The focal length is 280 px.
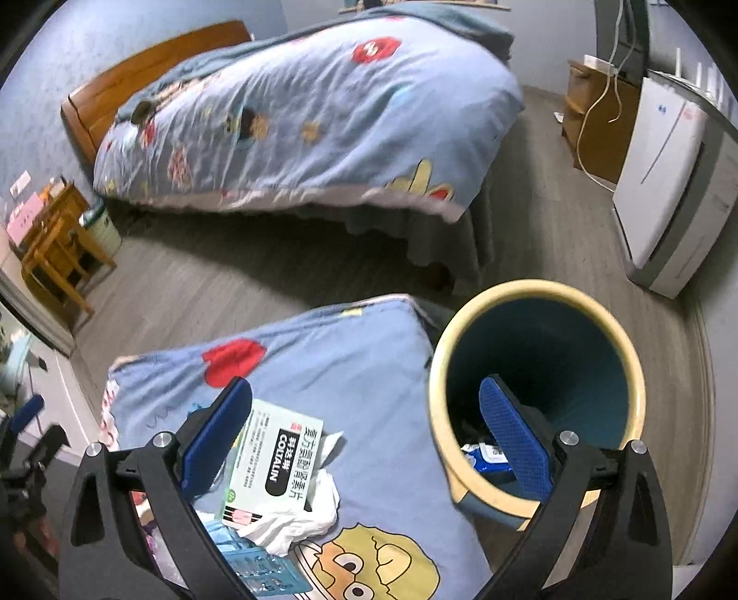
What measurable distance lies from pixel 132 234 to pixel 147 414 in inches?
53.68

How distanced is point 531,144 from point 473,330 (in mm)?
1279

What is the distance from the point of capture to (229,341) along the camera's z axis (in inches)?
12.98

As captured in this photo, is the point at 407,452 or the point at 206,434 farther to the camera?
the point at 407,452

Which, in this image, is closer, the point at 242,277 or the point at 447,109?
the point at 447,109

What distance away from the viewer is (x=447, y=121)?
24.5 centimetres

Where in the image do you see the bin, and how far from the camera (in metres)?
(535, 323), 0.321 metres

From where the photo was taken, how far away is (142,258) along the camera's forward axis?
939 millimetres

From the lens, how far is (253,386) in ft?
0.996

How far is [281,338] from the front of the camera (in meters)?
0.326

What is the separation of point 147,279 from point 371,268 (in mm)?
856

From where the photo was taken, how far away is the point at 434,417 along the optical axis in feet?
0.752

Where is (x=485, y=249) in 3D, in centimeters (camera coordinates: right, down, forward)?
(22.5, -10.0, 49.4)

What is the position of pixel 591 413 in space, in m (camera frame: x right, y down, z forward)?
(0.304, 0.150, 0.269)

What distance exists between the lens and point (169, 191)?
708 mm

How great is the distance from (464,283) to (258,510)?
525mm

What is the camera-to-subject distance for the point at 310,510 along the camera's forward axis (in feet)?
0.671

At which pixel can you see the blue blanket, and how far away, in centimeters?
(369, 369), 29.2 centimeters

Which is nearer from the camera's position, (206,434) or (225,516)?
(206,434)
